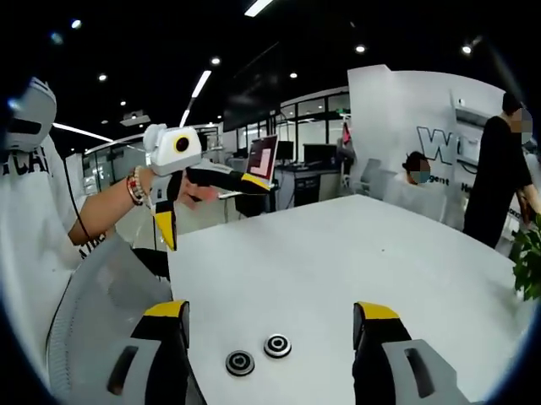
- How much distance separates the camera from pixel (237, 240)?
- 57.8 cm
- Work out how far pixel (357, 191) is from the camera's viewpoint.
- 222.6 cm
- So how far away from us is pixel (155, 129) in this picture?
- 19.8 cm
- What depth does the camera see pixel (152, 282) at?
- 31.7 cm
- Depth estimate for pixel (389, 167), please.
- 187.9 cm
